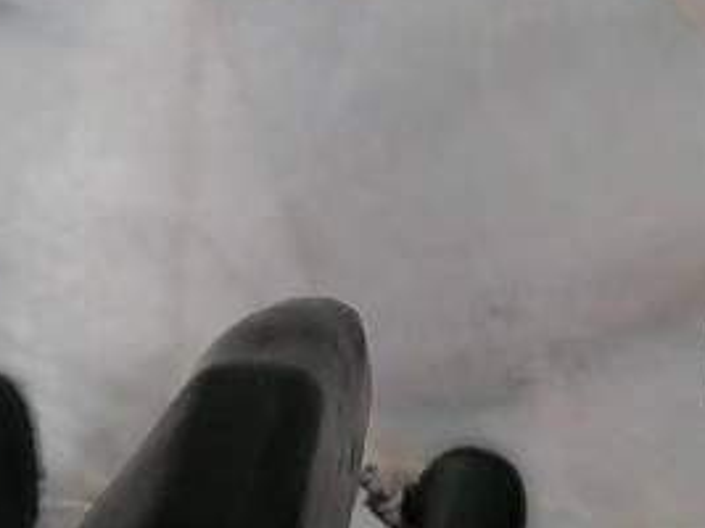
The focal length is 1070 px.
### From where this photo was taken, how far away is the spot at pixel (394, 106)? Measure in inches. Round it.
25 in

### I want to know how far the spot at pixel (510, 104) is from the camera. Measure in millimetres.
630 mm

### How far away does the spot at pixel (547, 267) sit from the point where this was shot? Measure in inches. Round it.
25 in

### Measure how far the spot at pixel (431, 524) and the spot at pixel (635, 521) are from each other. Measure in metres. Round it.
0.12 m

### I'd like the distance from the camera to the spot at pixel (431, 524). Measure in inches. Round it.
24 in

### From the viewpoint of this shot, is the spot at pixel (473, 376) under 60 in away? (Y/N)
Y

